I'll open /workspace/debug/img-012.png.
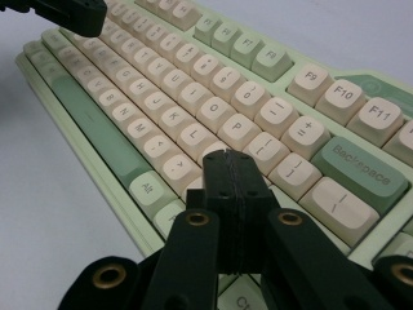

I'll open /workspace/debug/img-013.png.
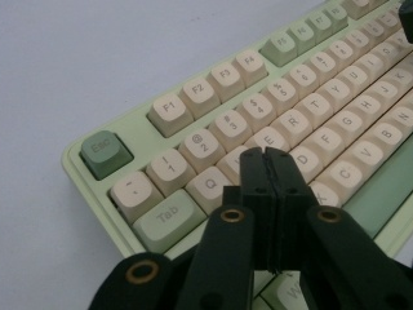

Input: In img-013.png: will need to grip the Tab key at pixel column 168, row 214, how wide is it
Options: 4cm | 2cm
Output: 2cm
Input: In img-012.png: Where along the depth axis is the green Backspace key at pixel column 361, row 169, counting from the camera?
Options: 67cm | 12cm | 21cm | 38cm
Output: 12cm
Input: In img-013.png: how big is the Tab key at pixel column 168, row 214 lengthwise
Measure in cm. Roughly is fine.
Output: 3cm
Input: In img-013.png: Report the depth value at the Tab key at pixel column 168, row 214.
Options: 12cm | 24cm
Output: 12cm
